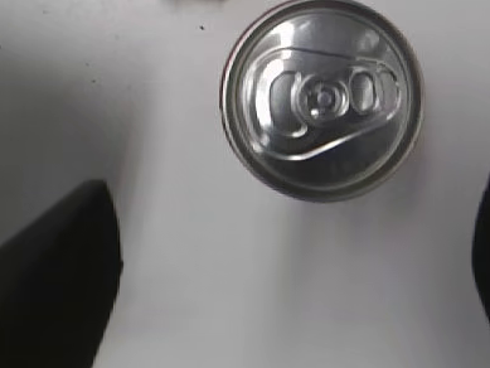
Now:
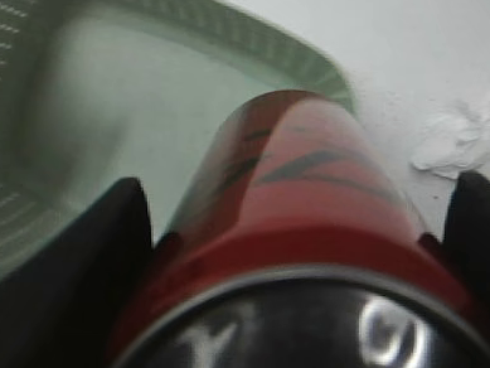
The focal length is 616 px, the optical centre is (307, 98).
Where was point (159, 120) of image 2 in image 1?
out of view
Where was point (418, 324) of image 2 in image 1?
moved
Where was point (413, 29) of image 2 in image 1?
out of view
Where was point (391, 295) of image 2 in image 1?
moved
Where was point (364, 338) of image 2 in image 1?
moved
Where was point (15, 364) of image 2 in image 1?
on the gripper
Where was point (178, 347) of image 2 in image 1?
moved
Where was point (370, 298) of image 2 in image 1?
moved
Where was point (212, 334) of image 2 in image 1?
moved
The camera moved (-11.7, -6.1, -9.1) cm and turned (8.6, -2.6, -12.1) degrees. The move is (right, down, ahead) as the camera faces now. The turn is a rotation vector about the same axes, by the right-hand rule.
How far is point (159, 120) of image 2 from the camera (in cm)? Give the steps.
In image 1: out of view, so can't triangulate
Depth by eye ~ 39.4 cm
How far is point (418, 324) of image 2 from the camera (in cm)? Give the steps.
In image 1: it moved, so can't triangulate
Depth by eye ~ 7.2 cm
